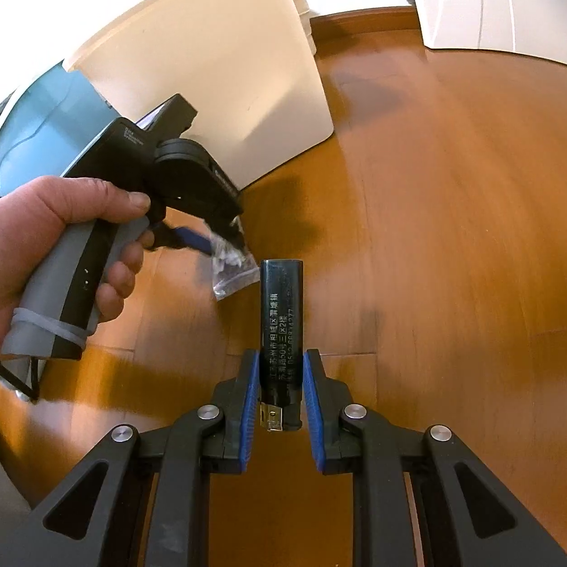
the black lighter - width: 1.9 centimeters
